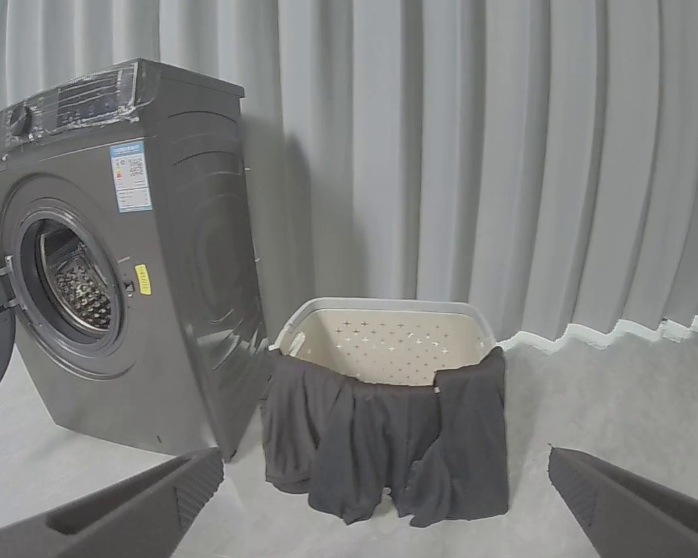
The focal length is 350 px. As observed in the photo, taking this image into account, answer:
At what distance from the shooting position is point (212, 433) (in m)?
0.70

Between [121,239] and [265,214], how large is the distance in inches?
21.31

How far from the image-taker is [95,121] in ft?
1.53

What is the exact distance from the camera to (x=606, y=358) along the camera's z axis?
101.4cm

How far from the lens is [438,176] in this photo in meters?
0.99

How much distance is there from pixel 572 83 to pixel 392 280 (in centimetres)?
83.1

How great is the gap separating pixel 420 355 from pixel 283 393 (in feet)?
1.17

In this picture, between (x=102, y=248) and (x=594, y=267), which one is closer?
(x=102, y=248)

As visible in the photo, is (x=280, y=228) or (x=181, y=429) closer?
(x=181, y=429)

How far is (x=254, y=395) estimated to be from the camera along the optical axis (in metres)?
0.91

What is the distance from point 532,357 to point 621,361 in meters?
0.33

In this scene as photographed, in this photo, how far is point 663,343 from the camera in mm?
1032

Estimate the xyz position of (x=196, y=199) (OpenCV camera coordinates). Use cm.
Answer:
(-29.7, -15.3, 64.3)

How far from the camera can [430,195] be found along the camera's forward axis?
103.2cm

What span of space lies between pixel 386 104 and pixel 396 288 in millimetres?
553

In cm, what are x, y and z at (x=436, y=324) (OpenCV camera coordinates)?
(18.9, 9.9, 74.0)

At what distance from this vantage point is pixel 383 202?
102.5cm

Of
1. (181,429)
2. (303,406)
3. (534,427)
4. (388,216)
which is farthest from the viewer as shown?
(388,216)

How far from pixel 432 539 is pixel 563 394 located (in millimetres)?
601

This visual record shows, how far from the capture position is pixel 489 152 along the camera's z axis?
0.97 m

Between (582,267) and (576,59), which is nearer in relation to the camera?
(576,59)

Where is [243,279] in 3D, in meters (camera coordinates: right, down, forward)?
(-0.268, 0.001, 0.878)

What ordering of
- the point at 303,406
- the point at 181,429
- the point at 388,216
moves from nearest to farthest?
the point at 303,406, the point at 181,429, the point at 388,216
